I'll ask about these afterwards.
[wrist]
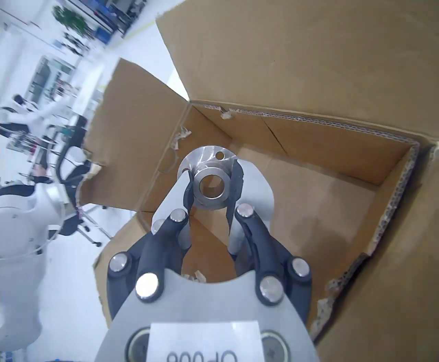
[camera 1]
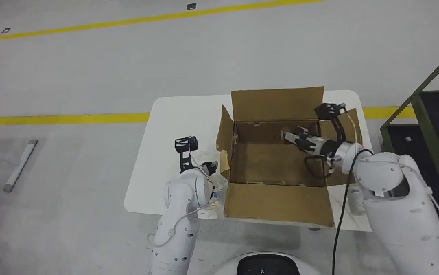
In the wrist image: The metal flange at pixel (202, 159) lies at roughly 14 centimeters from the camera.
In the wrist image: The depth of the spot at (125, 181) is 28 centimeters.
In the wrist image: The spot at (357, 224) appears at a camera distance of 23 centimeters.
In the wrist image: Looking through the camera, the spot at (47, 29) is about 388 centimeters away.
